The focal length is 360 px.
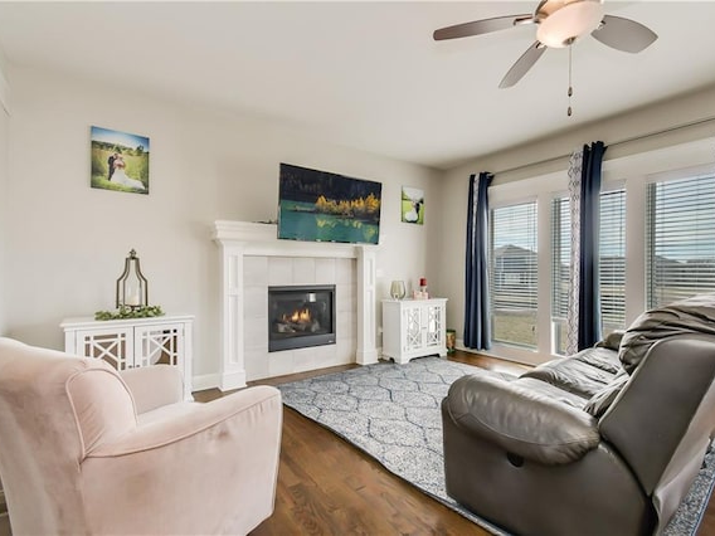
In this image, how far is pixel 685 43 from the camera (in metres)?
2.39

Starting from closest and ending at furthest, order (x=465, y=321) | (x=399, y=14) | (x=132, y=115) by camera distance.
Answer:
(x=399, y=14), (x=132, y=115), (x=465, y=321)

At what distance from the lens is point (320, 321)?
13.9ft

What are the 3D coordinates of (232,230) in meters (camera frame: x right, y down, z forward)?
(-1.17, -0.35, 3.45)

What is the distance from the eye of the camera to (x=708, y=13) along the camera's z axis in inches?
83.2

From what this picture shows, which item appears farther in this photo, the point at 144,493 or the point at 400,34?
the point at 400,34

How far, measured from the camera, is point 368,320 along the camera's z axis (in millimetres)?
4443

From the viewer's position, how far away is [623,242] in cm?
354

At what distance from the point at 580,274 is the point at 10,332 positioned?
16.3 feet

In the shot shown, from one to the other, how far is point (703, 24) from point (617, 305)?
2373 millimetres

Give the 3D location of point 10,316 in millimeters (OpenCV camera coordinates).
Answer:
(-2551, 358, 2741)

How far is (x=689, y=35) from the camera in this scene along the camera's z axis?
232 centimetres

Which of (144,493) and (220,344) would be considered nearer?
(144,493)

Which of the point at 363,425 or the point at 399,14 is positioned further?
the point at 363,425

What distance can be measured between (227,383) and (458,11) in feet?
11.3

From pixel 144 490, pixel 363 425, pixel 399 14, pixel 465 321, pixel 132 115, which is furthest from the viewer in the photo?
pixel 465 321

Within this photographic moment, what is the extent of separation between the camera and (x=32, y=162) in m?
2.83

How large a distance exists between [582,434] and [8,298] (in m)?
3.68

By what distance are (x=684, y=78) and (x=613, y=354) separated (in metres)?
2.30

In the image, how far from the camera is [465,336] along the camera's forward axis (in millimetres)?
4970

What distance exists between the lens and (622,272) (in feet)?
11.6

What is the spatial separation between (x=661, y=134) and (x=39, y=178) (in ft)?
17.4

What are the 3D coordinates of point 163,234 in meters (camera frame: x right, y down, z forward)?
(-1.75, -0.30, 3.33)
